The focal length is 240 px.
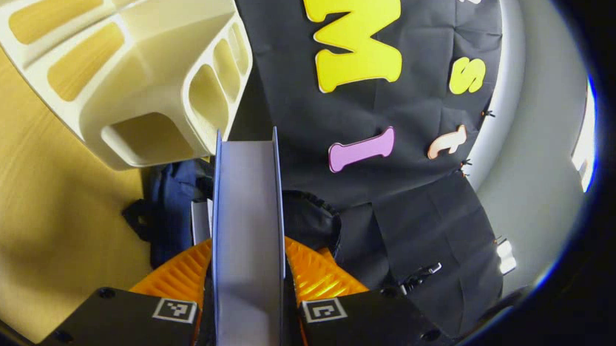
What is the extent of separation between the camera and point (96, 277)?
0.456 feet

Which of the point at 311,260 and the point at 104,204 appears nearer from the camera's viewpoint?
the point at 311,260

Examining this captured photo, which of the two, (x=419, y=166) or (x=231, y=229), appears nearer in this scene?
(x=231, y=229)

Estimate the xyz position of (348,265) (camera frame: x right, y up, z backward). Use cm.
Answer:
(23.7, -55.0, -114.7)

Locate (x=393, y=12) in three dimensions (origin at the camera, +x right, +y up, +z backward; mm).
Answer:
(267, 461, -463)

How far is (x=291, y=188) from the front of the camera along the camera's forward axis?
90.1 centimetres

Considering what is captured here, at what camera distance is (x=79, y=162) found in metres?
0.151

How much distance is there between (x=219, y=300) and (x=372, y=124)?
770 millimetres

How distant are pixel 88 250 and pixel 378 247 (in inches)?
48.50

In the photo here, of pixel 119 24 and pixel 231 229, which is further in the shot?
pixel 119 24

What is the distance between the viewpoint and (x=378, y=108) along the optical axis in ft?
2.385

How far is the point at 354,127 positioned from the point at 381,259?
835mm

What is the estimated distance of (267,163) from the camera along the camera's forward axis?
136 millimetres

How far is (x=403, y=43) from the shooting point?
21.75 inches

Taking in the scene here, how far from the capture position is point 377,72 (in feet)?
2.017

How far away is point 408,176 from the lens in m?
1.079

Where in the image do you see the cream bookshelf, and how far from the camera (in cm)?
(113, 21), 16.9 cm

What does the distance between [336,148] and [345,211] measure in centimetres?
38.4
